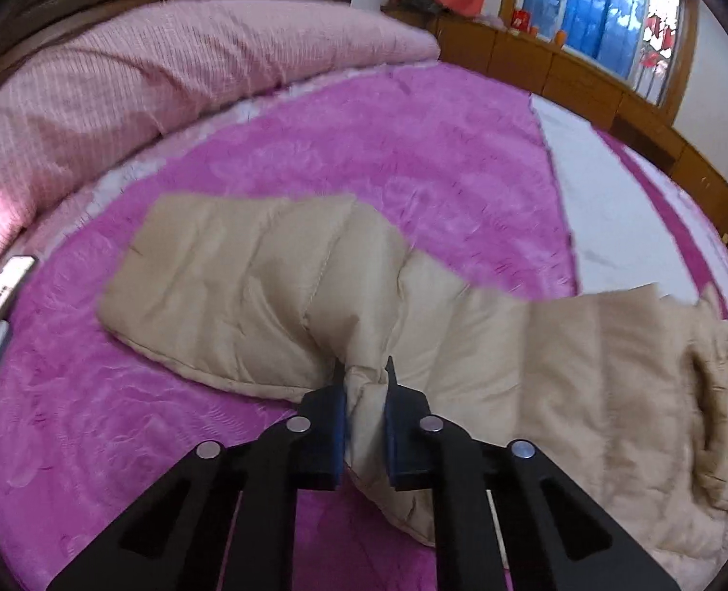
**Is pixel (x=268, y=283) nearer to the point the photo was taken from than pixel (x=467, y=195)? Return JSON.**
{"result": true}

**Quick one: pixel (x=398, y=130) nearer the lens than pixel (x=272, y=312)? Return JSON.**
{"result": false}

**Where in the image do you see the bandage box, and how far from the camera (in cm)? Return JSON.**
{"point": null, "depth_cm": null}

**At which pixel can you see a magenta blanket, and how far away, in cm? Return JSON.**
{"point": [390, 139], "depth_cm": 30.2}

